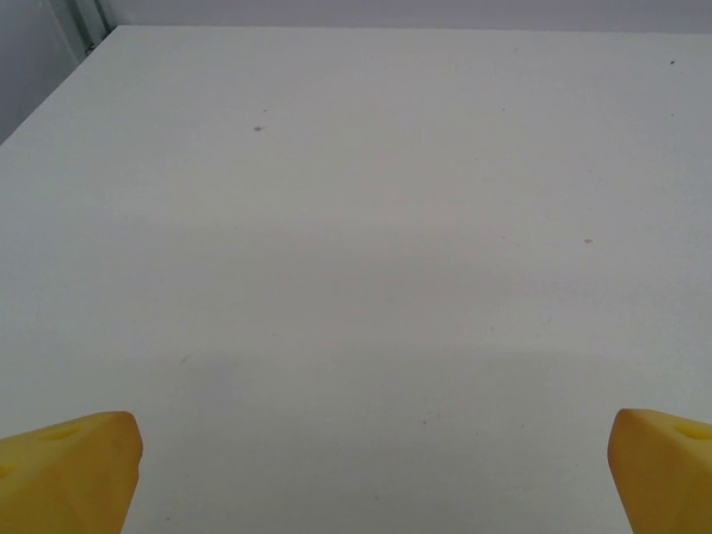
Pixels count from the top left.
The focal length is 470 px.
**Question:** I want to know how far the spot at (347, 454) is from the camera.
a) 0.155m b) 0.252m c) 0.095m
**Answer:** a

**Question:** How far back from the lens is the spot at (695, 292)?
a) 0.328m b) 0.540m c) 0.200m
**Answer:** c

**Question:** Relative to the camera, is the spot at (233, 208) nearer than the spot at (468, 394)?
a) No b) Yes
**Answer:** a

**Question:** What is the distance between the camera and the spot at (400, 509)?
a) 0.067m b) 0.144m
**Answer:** b

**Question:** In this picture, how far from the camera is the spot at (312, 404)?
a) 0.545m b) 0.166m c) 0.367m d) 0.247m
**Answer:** b

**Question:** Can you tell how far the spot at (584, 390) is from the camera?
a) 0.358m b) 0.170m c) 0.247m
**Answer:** b

